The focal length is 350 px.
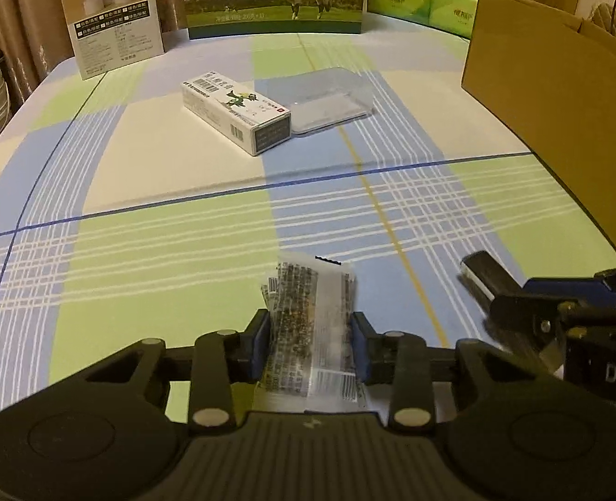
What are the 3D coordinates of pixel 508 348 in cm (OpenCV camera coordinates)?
(10.9, 5.5, 16.0)

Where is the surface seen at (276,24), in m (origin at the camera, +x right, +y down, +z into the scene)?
(-0.048, -0.338, 0.437)

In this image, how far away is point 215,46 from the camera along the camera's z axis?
41.7 cm

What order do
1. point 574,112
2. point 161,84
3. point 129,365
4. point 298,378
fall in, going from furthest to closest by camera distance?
point 161,84 > point 574,112 > point 298,378 > point 129,365

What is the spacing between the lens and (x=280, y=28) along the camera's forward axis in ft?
1.452

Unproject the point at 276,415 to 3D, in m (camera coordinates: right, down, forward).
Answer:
(-0.006, 0.033, 0.064)

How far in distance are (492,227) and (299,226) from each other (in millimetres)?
134

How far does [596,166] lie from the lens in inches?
7.91

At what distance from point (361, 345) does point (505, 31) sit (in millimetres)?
327

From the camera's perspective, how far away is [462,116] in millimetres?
307

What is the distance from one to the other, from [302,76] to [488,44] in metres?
0.210

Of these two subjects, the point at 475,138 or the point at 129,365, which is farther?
the point at 475,138

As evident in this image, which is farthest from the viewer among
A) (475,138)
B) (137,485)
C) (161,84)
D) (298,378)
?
(161,84)

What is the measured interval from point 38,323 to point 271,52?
15.86 inches

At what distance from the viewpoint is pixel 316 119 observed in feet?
0.947

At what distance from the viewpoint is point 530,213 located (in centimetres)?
22.6

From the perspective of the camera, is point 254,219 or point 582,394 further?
point 254,219

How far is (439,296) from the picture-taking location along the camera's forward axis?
0.184 m

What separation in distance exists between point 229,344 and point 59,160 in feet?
0.958

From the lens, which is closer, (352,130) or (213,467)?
(213,467)

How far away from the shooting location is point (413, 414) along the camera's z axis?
6.3 cm

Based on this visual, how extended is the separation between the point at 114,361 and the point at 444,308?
162 millimetres

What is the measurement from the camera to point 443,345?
0.165 m
